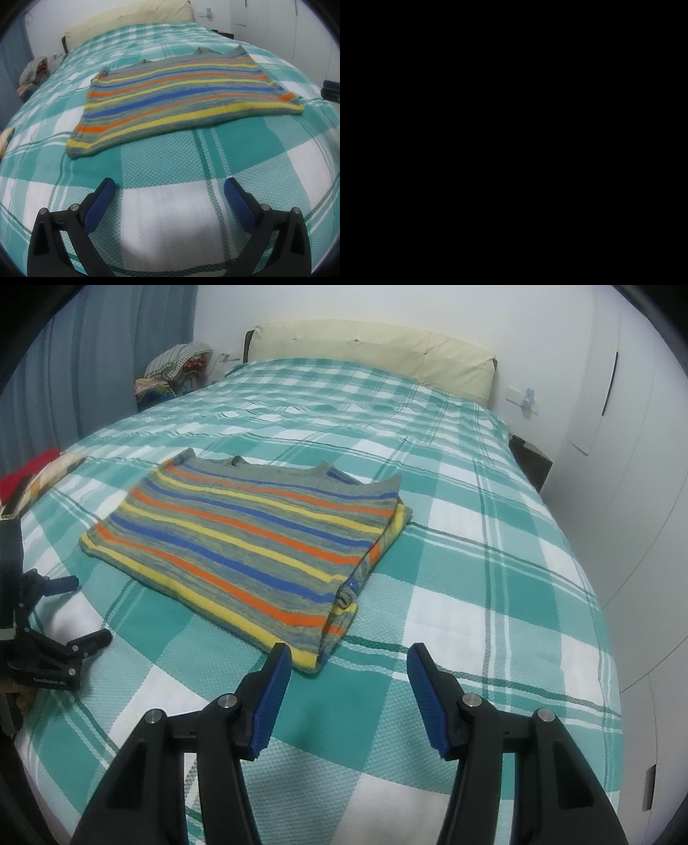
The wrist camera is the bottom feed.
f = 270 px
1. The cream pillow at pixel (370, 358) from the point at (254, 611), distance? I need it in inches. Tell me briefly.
The cream pillow at pixel (370, 358) and the point at (254, 611) are 63.8in apart.
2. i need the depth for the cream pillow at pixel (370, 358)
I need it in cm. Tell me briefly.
The camera sees the cream pillow at pixel (370, 358) at a depth of 113.7cm.
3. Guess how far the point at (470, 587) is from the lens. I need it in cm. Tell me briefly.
Looking through the camera, the point at (470, 587) is about 24.4cm away.
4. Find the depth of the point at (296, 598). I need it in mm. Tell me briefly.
From where the picture was taken, the point at (296, 598) is about 210mm away.
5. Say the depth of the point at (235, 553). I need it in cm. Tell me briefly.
The range from the camera to the point at (235, 553) is 24.0cm.
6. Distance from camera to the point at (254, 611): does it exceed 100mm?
yes
